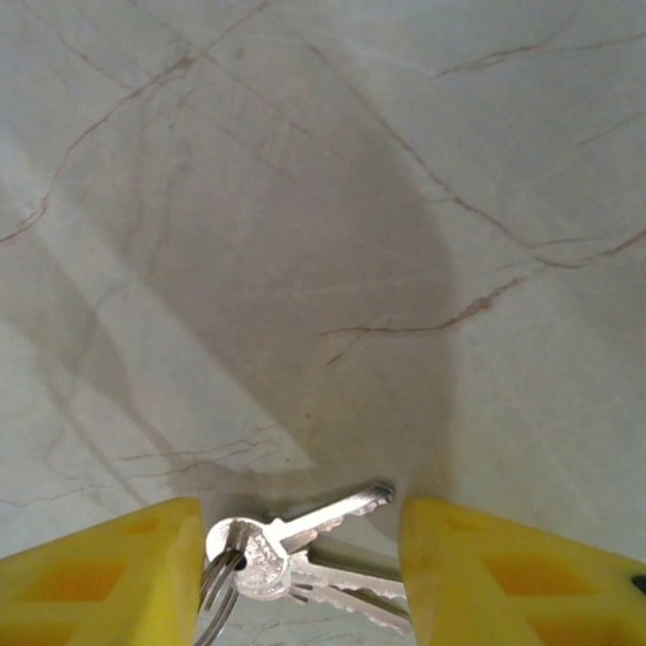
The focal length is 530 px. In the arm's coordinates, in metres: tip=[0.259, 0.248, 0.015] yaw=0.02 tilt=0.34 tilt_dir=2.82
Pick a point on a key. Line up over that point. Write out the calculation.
Key: pixel (319, 517)
Where the gripper would land: (307, 509)
Offset right in the picture ≈ 0.002 m
Offset up in the picture ≈ -0.001 m
Picture right, in the arm's axes = (cos(yaw), sin(yaw)) = (cos(0.02), sin(0.02)) = (1.000, 0.020)
Picture up, in the arm's axes = (-sin(yaw), cos(yaw)) = (-0.020, 1.000)
Move = offset right · picture right + offset up · picture up = 0.002 · (1.000, 0.020) + (-0.001) · (-0.020, 1.000) = (0.002, -0.001) m
Target = tip + move = (0.259, 0.248) + (0.002, -0.001) = (0.261, 0.247) m
Distance to move = √(0.002² + (-0.001)²) = 0.002 m
Lined up before moving (within 0.02 m)? 0.002 < 0.02, so yes
